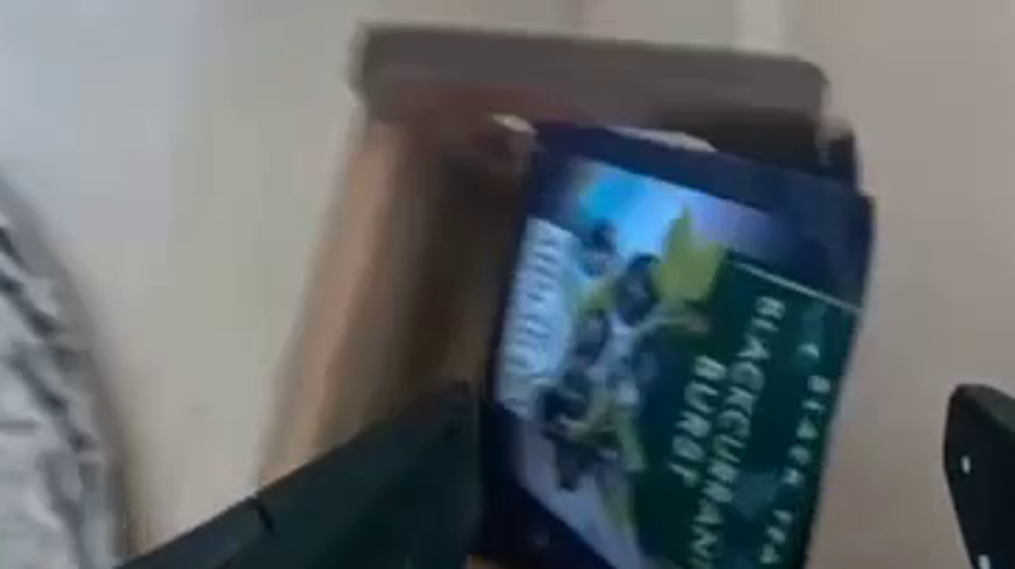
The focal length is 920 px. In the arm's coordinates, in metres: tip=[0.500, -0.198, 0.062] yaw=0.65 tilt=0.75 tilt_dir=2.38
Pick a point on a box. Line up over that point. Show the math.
Box: pixel (396, 326)
Where the gripper would land: (721, 517)
Gap right in the picture ~ -0.049 m
Gap up in the picture ~ 0.026 m
Picture right, in the arm's axes = (cos(yaw), sin(yaw)) = (cos(0.65), sin(0.65)) = (0.796, 0.605)
Picture up, in the arm's axes = (-sin(yaw), cos(yaw)) = (-0.605, 0.796)
Move = gap right * picture right + gap up * picture up = -0.049 * (0.796, 0.605) + 0.026 * (-0.605, 0.796) = (-0.055, -0.009) m
Goal = tip + move = (0.500, -0.198) + (-0.055, -0.009) = (0.445, -0.207) m
Length of the move = sqrt((-0.055)**2 + (-0.009)**2) = 0.056 m
Lined up to begin with (within 0.02 m)? 0.056 >= 0.02, so no
